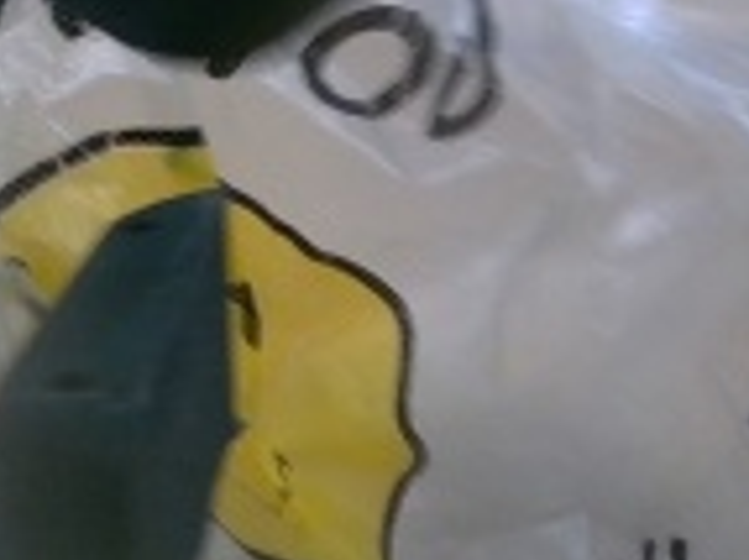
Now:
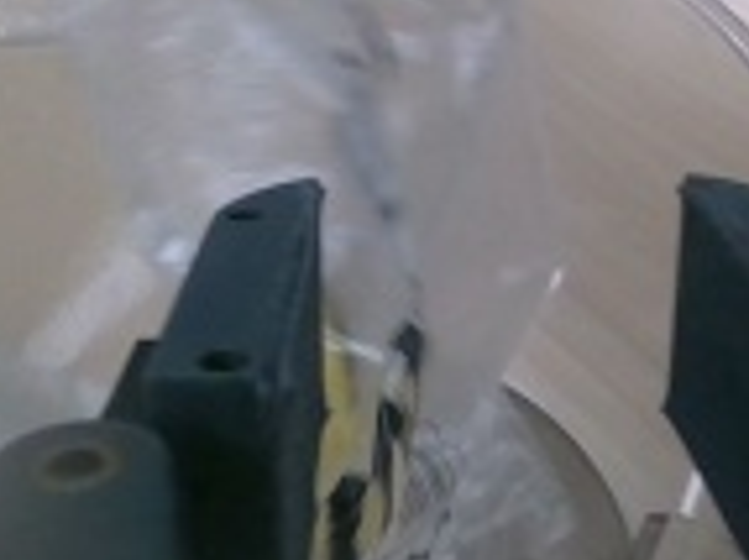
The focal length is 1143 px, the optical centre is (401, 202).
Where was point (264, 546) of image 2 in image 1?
on the gripper
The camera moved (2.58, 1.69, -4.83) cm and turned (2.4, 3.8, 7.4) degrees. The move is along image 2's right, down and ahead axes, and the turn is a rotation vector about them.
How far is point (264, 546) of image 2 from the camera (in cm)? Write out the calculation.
Same point in image 1: it moves with the camera, so can't triangulate
Depth by eye ≈ 7.4 cm
